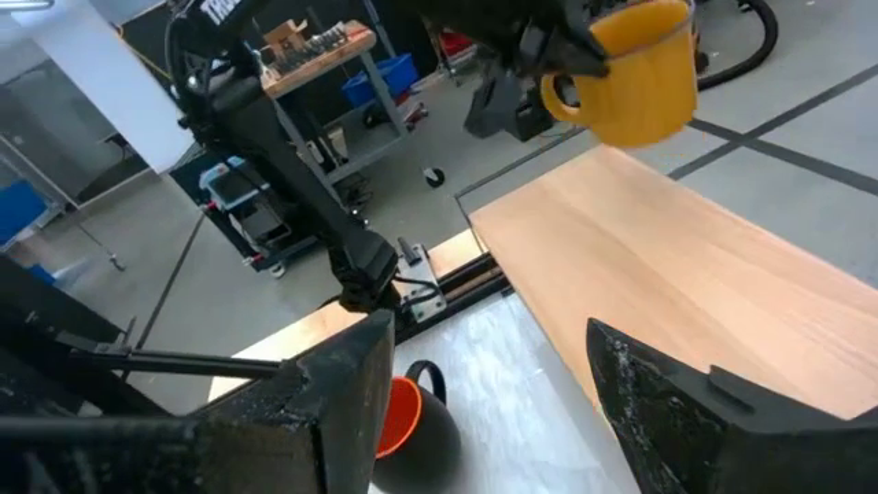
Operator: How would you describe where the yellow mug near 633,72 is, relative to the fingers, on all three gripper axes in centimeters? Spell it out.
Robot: Fifteen centimetres to the right, six centimetres up and thirty centimetres forward
